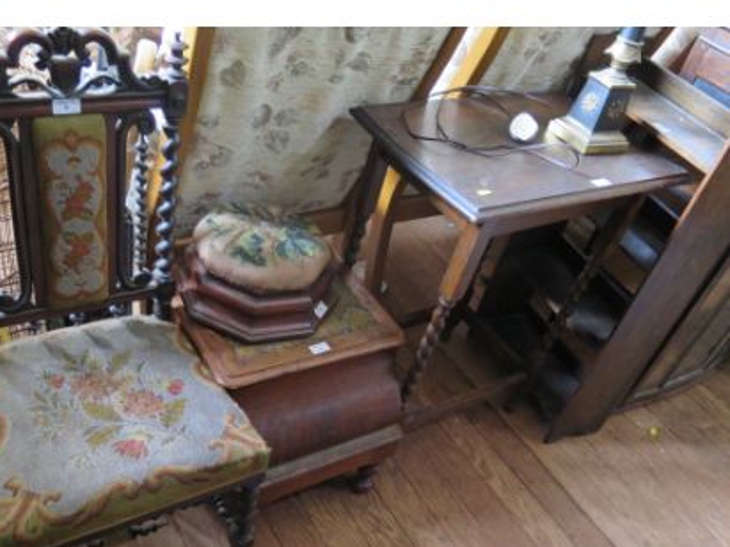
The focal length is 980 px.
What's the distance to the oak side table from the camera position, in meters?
about 1.79 m
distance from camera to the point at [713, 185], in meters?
about 1.94 m
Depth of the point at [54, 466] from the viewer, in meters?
about 1.62 m
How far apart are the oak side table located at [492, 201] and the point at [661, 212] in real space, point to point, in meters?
about 0.64 m
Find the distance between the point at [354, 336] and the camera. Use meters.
about 1.95 m
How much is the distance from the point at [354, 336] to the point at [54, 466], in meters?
about 0.64 m
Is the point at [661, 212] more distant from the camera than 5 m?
nope
